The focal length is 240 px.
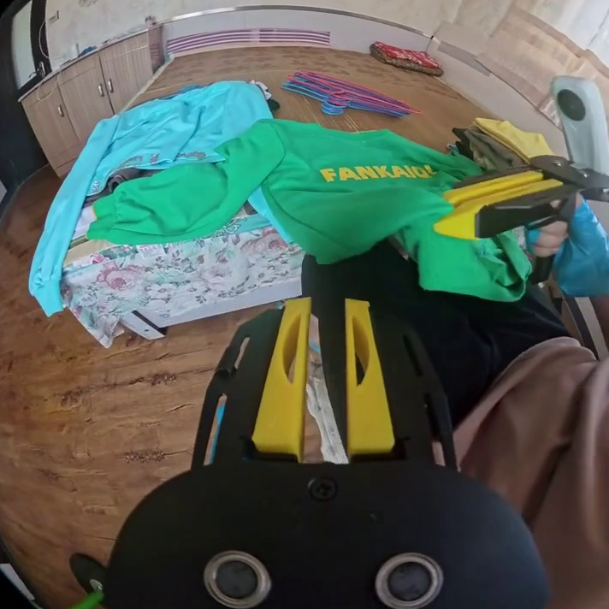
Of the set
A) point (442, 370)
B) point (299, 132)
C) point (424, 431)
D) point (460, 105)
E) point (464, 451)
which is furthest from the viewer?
point (460, 105)

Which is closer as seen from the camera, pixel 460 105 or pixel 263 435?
pixel 263 435

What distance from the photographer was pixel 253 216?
0.453 m

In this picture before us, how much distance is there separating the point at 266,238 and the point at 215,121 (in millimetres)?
408

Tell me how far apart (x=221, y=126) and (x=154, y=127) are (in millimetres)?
268

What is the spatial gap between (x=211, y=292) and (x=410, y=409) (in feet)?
2.157

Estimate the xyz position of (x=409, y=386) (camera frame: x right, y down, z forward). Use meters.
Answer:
(0.035, 0.028, 0.074)

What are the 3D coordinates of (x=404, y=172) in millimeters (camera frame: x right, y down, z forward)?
(256, -351, 543)

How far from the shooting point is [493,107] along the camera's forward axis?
1.108m

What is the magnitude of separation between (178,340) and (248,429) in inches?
40.26

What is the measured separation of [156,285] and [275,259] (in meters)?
0.312

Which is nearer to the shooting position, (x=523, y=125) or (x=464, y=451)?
(x=464, y=451)

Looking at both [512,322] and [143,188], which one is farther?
[143,188]

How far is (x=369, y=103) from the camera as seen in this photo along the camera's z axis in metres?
0.691

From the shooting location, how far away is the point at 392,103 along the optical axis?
0.705 metres

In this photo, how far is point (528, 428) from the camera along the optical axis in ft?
0.470

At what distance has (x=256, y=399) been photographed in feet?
0.246

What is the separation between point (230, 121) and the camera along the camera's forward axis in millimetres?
506

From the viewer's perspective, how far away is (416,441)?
0.189ft

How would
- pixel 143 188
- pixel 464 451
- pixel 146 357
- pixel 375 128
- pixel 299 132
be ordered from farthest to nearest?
pixel 146 357 > pixel 375 128 > pixel 299 132 > pixel 143 188 > pixel 464 451

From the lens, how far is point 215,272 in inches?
22.60

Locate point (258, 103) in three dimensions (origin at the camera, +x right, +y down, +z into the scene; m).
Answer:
(-0.155, -0.589, 0.566)

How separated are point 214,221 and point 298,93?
0.796 meters
